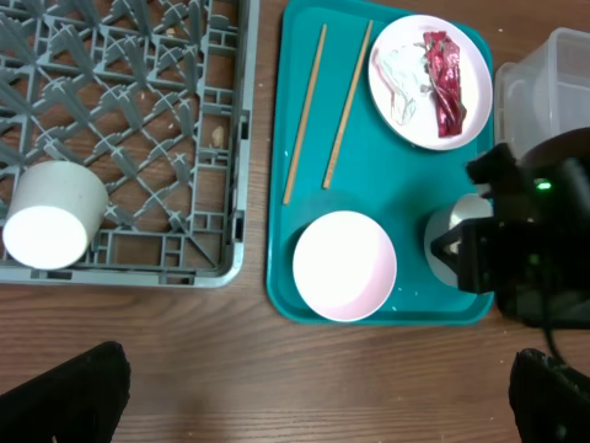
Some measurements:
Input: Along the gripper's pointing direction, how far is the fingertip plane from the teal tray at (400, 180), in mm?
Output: The teal tray at (400, 180): 421 millimeters.
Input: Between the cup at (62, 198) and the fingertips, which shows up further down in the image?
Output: In the image, the fingertips appear further down.
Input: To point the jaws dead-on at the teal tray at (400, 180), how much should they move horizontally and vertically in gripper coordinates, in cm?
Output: It's 10.2 centimeters right and 10.7 centimeters down.
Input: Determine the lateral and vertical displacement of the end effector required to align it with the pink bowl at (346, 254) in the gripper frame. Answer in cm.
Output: The gripper should go 2.9 centimeters right and 16.5 centimeters down.
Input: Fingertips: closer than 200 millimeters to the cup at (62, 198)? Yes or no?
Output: no
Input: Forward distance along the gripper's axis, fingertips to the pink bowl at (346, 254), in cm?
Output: 33.0 centimeters more.
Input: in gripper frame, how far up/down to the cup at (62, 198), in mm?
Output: The TCP, moving up or down in the end effector's frame to center on the cup at (62, 198), needs to go 51 millimeters down.
